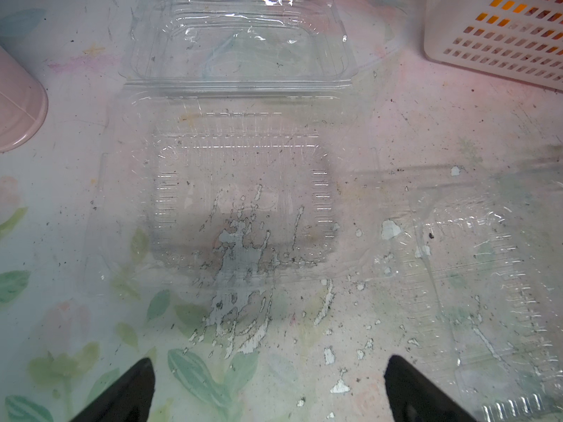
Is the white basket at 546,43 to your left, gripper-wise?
no
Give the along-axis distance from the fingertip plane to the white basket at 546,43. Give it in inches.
8.7
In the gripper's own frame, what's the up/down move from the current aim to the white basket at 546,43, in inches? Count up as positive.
5.2
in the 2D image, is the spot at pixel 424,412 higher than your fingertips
no
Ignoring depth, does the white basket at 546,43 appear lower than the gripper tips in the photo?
no
